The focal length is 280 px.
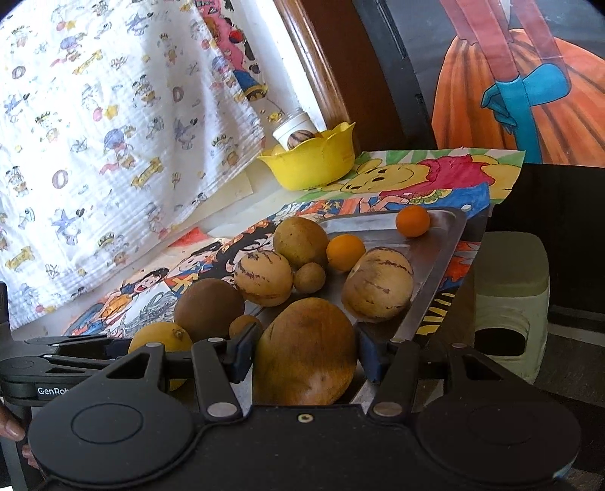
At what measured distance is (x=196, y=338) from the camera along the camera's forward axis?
208 mm

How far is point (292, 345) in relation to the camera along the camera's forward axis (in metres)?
0.102

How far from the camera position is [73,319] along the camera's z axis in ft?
1.343

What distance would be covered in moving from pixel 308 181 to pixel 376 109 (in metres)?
0.337

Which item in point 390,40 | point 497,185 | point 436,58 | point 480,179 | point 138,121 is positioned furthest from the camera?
point 390,40

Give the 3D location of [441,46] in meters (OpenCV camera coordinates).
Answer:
(0.342, -0.539, 0.497)

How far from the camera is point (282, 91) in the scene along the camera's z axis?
63.1 centimetres

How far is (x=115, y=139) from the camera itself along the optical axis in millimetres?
392

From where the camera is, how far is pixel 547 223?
558mm

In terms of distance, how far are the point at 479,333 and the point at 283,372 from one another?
652mm

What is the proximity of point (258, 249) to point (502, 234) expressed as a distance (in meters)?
0.623

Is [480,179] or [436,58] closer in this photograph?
[480,179]

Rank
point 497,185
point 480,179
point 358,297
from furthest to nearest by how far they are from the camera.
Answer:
1. point 480,179
2. point 497,185
3. point 358,297

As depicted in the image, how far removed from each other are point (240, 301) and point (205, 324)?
0.038m

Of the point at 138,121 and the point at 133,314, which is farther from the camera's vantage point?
the point at 138,121

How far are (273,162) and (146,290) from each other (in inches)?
13.13

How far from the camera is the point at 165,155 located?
463mm

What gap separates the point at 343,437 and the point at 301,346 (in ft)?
0.177

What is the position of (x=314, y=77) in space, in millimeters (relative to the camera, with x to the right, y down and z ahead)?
(21, -442, 580)

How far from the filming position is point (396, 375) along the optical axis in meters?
0.070

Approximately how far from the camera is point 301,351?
0.330ft

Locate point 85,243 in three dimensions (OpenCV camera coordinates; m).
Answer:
(-0.391, -0.030, 0.391)

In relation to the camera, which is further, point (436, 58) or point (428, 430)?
point (436, 58)
